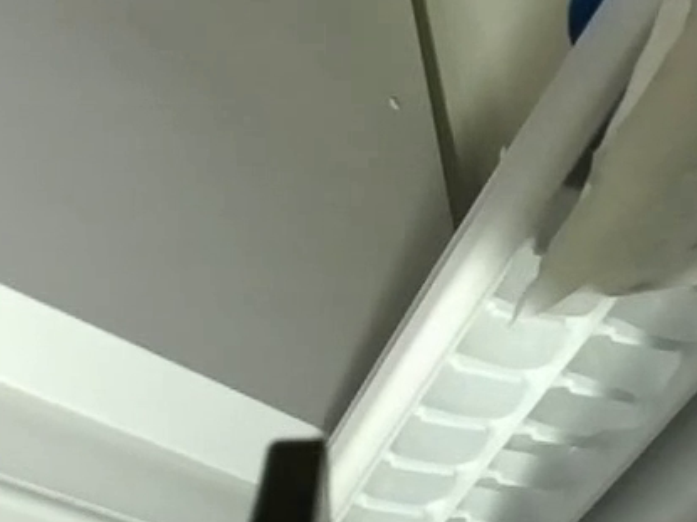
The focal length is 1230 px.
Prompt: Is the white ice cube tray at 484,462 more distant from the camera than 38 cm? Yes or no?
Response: yes

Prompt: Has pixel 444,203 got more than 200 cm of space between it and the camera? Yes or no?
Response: no

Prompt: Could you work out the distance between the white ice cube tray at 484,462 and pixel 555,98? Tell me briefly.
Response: Around 20.0 cm, point to point.

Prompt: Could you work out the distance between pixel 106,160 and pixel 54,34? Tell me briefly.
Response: Roughly 9.1 cm.

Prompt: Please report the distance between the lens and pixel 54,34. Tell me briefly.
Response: 75.2 cm.

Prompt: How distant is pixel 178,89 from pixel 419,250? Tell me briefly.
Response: Looks like 22.2 cm.

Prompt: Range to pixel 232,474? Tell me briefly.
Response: It's 74.6 cm away.

